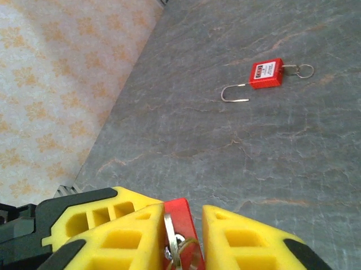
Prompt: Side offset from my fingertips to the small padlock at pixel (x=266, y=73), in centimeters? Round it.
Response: right 13

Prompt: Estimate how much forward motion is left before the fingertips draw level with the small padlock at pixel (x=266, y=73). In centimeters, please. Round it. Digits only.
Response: 27

